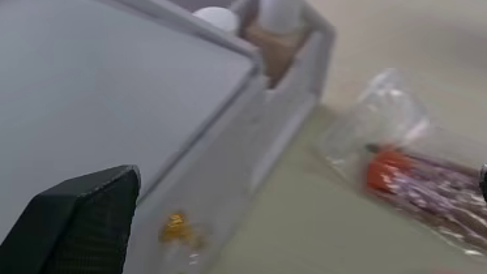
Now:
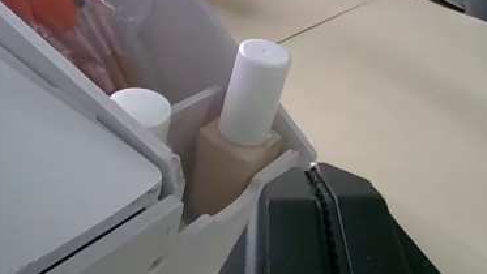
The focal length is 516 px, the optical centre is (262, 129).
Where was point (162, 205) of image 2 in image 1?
[257, 80]
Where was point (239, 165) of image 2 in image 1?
[282, 49]
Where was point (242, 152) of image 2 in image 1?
[282, 39]
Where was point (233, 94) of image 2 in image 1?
out of view
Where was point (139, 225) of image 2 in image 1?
[245, 96]
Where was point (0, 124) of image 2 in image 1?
[137, 50]
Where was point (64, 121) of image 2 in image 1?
[175, 40]
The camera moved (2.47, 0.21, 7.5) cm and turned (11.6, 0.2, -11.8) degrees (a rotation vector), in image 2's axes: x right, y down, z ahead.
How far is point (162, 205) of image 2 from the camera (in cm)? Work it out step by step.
Match in image 1: (257, 80)
Lens distortion: small
With the camera's turn undone = (257, 80) rotated by (-11.6, -0.2, 11.8) degrees = (255, 184)
Shift in x = 255 - 162 = 93 px
Pixels from centre = 255 - 262 = -7 px
Depth = (focal length · move right - pixels from centre · move ahead) / shift = (516 · 2.47 - (-7) · 7.5) / 93 = (1274.52 - (-52.5)) / 93 = 1327.02 / 93 = 14.3 cm
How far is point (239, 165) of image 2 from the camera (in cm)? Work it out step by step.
Match in image 1: (282, 49)
Lens distortion: small
With the camera's turn undone = (282, 49) rotated by (-11.6, -0.2, 11.8) degrees = (285, 159)
Shift in x = 285 - 239 = 46 px
Pixels from centre = 285 - 262 = 23 px
Depth = (focal length · move right - pixels from centre · move ahead) / shift = (516 · 2.47 - 23 · 7.5) / 46 = (1274.52 - 172.5) / 46 = 1102.02 / 46 = 24.0 cm
